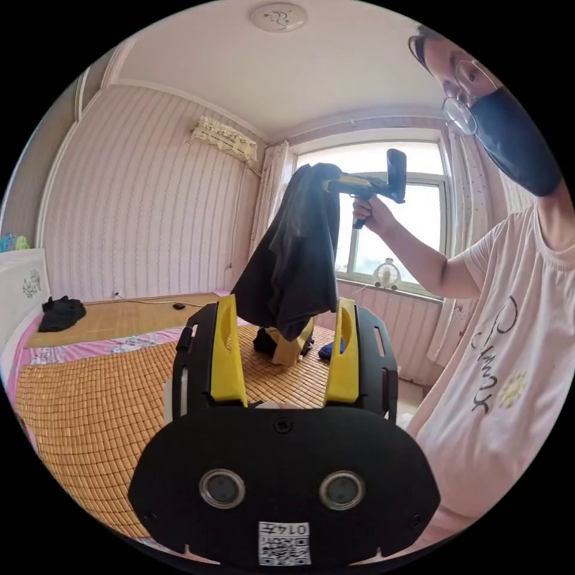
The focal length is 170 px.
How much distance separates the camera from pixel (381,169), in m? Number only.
1.56
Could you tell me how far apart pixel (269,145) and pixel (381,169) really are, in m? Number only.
1.79
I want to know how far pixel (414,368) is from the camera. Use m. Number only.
1.34
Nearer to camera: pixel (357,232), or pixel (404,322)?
pixel (404,322)
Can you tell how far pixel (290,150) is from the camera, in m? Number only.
2.05
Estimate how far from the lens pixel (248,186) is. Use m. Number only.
2.10
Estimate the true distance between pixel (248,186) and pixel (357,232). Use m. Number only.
1.65
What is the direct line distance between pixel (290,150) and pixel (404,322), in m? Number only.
2.82
